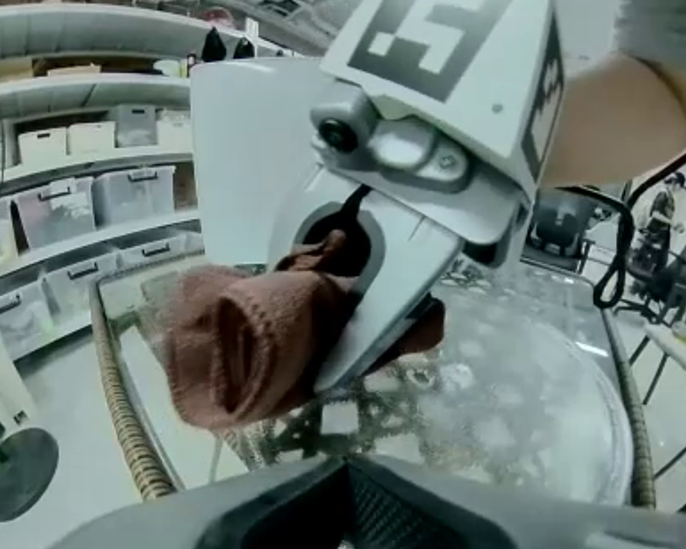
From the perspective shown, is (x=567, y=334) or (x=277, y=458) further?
(x=567, y=334)

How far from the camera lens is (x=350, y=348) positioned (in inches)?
5.09

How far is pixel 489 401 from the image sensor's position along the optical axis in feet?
0.507

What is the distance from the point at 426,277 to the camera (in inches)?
4.85

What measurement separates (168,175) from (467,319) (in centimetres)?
173.3

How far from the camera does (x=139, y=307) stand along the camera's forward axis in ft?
0.911

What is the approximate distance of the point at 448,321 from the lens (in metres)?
0.252

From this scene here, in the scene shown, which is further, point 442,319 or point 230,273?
point 442,319

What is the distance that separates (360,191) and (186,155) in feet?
6.351

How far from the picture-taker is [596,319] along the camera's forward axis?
10.69 inches

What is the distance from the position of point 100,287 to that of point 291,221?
0.367m

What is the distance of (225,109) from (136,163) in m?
1.625

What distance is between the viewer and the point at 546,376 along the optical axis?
17.1cm

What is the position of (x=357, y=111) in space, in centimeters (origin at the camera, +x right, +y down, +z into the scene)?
(0.6, -7.7, 12.1)

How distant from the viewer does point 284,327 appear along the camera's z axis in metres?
0.101

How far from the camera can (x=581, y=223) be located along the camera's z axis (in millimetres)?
1633

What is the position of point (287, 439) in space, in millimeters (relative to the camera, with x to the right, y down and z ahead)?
(-31, 90, 129)

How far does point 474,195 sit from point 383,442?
0.448ft

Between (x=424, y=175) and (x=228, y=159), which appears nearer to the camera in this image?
(x=424, y=175)

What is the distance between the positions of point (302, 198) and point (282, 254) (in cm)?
3.4

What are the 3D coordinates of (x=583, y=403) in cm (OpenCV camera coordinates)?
(17.5, 8.5, 13.9)

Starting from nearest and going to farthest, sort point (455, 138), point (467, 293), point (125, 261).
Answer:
point (455, 138)
point (467, 293)
point (125, 261)

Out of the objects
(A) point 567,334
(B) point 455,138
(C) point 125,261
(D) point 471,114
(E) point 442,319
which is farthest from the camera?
(C) point 125,261
